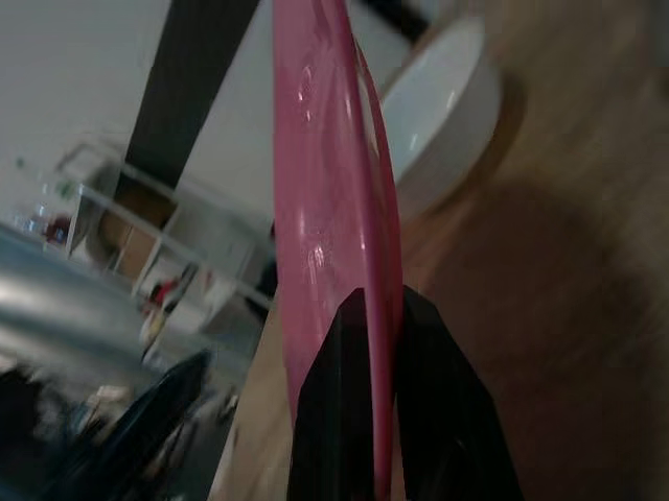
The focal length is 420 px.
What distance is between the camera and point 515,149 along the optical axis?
0.222 meters

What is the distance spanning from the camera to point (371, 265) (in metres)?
0.072

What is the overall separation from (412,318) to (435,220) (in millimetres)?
181

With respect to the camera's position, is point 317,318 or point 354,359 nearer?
point 354,359

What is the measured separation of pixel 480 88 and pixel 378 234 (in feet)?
0.609

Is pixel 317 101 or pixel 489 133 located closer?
pixel 317 101

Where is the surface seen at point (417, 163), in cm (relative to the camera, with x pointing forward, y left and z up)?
(22.4, -4.4, 4.3)

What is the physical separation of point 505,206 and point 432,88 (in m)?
0.129

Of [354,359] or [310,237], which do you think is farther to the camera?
[310,237]

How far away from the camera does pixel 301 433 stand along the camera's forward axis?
0.064 metres

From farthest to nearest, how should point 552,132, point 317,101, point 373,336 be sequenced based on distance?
point 552,132, point 317,101, point 373,336

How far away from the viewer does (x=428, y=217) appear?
26.1 centimetres

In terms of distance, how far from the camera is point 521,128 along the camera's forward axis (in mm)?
226

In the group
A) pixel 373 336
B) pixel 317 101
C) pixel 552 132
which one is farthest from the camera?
pixel 552 132

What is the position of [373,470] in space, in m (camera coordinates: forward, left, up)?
(0.061, -0.006, -0.033)

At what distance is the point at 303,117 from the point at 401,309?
0.111 m

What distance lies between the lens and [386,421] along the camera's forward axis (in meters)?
0.065

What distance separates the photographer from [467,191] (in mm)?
240

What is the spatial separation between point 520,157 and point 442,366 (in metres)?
0.176

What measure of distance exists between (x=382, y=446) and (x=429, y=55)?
280mm

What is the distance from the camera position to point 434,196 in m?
0.246

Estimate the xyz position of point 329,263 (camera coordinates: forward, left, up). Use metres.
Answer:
(0.170, 0.002, -0.008)

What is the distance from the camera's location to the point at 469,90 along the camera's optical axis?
0.219m
